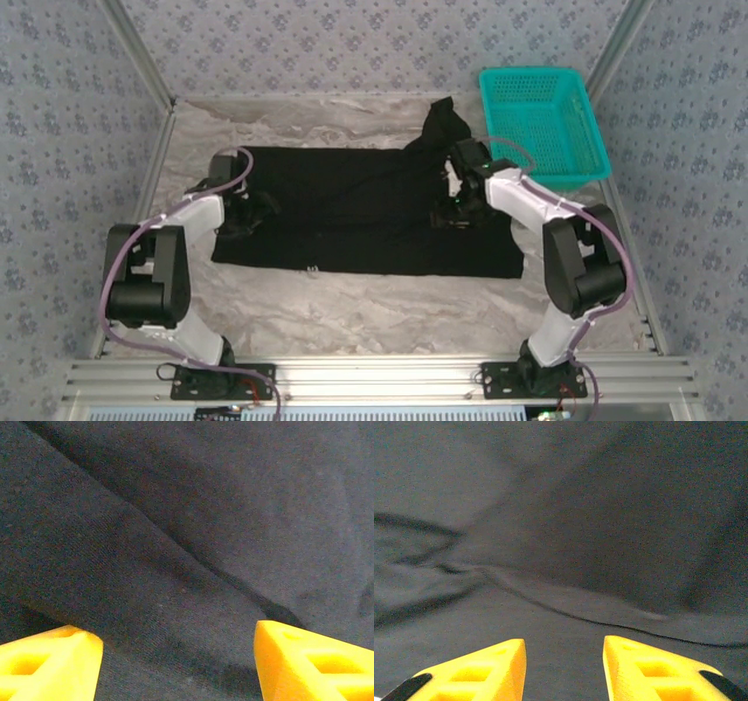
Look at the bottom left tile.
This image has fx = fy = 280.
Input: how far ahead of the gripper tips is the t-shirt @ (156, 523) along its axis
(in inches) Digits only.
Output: 1.1
